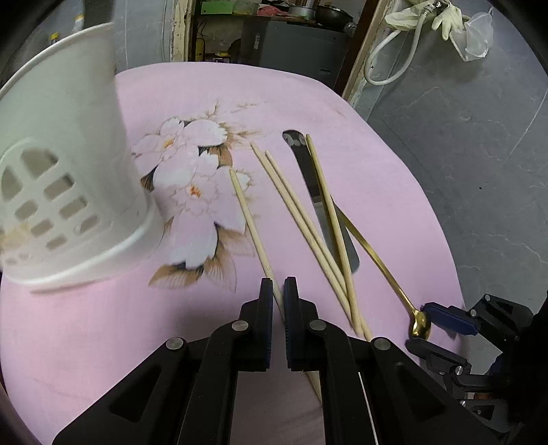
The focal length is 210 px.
- what is distance of the chopstick at (247, 215) to the camera
(in m) Roughly is fine. Leave out the unit.
= 0.15
- Of the spot at pixel (122, 296) and the spot at pixel (203, 72), is the latter farther from the camera? Answer yes or no.
= yes
- Next, the distance between the chopstick at (247, 215) and the spot at pixel (122, 296). (in m) Roughly is fine. Leave out the unit.
= 0.10
- Please report the distance between the lens and the spot at pixel (190, 95). (in m) Roughly is fine. Leave out the unit.
= 0.23
